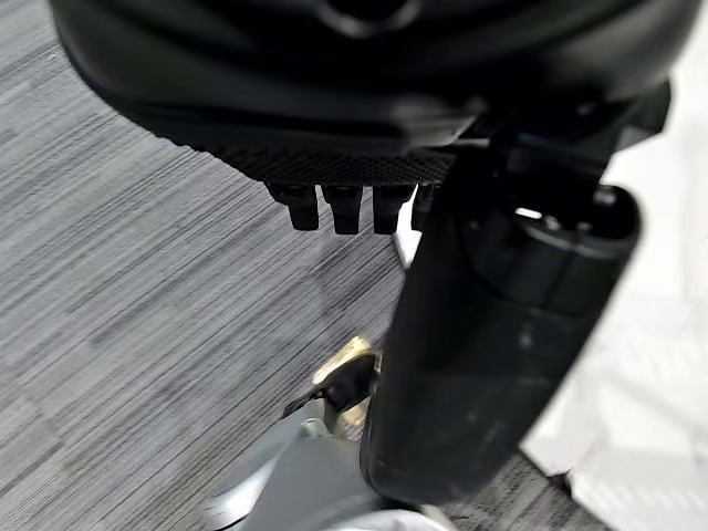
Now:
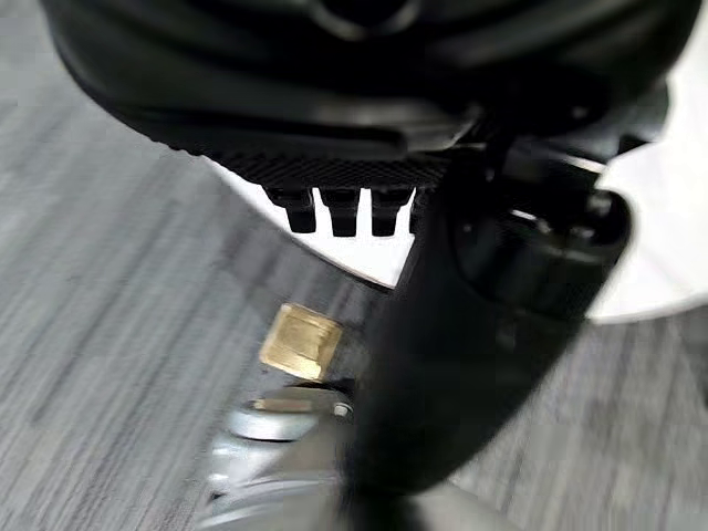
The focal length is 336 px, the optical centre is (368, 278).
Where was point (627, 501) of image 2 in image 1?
out of view
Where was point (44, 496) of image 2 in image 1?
[61, 415]
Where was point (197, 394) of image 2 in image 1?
[236, 383]
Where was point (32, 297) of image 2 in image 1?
[129, 222]
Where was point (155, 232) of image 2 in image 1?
[262, 209]
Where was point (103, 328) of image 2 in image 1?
[180, 280]
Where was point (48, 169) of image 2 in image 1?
hidden
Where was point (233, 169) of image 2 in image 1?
on the gripper
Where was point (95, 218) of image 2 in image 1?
[215, 172]
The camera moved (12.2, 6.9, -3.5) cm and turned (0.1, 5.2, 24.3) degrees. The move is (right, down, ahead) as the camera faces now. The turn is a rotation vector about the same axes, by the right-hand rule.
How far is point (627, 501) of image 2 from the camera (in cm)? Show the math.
Same point in image 1: out of view, so can't triangulate
Depth by eye ≈ 63.0 cm
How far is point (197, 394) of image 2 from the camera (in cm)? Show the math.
Same point in image 1: (236, 383)
Lens distortion: small
With the camera's turn undone = (236, 383) rotated by (-0.1, -5.2, -24.3) degrees = (258, 440)
Disparity in x = 258 - 197 = 61 px
Pixels from centre = 258 - 368 = -110 px
Depth = (focal length * move right - pixels from centre * move ahead) / disparity = (336 * 12.2 - (-110) * (-3.5)) / 61 = (4099.2 - 385) / 61 = 3714.2 / 61 = 60.9 cm
